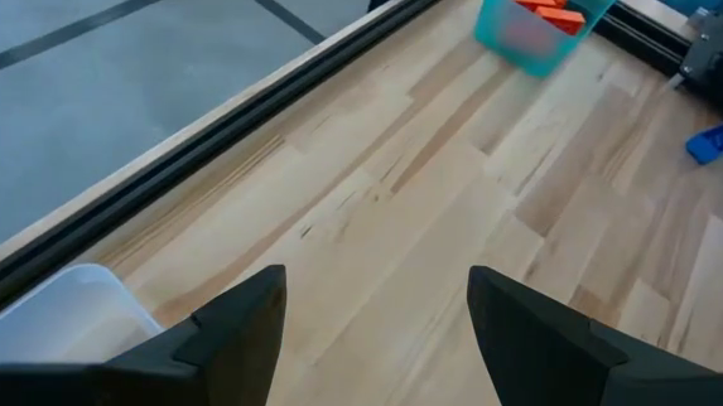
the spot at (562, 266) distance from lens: 0.378 metres
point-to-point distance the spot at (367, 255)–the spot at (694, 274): 0.328 metres
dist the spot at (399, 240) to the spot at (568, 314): 0.280 metres
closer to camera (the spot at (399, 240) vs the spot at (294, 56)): The spot at (399, 240)
